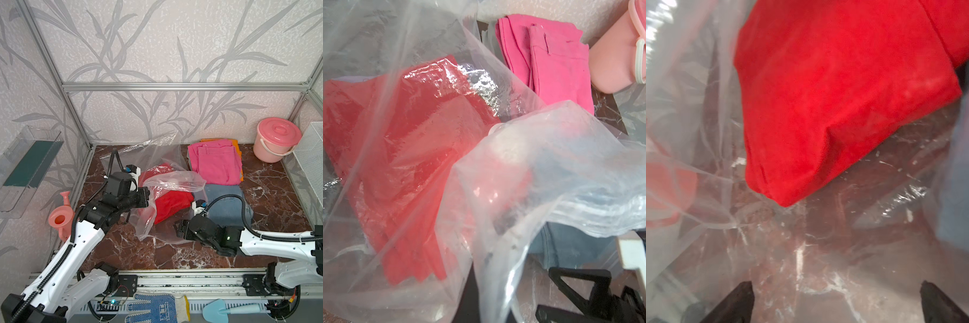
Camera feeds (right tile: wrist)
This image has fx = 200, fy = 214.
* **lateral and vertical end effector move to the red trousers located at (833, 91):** Left by 3 millimetres / up by 73 millimetres.
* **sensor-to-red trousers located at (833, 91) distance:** 167 millimetres.
